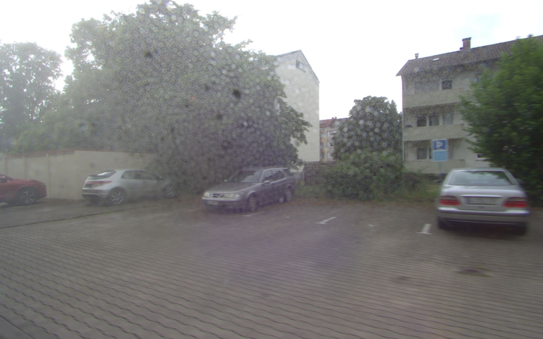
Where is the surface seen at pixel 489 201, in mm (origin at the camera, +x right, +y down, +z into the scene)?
(4345, 620, 6111)

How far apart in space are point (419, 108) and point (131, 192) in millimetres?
24160

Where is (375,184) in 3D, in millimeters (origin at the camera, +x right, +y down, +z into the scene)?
(4164, 595, 12267)

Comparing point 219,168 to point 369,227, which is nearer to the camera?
point 369,227

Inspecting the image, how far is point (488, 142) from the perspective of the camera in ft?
33.1

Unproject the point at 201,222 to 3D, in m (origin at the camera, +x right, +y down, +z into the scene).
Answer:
(-2.01, 1.45, 8.78)

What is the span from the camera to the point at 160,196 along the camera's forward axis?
613 inches

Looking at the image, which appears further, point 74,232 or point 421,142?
point 421,142

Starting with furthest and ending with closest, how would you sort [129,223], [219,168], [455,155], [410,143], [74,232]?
[410,143] → [455,155] → [219,168] → [129,223] → [74,232]

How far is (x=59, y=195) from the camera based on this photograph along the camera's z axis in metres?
15.4

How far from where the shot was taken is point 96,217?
32.2 ft

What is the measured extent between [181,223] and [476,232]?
7336 mm

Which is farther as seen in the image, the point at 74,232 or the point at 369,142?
the point at 369,142

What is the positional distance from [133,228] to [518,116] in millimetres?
11620

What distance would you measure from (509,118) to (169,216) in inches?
480

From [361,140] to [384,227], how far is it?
1824 inches

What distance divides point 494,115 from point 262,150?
9449 mm

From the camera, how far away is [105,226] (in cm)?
828

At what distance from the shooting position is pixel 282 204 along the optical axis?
1191 cm

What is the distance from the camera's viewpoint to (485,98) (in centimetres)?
1008

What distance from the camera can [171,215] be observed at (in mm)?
9951

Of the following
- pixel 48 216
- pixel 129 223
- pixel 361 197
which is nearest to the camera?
pixel 129 223

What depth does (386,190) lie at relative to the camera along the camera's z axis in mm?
12510
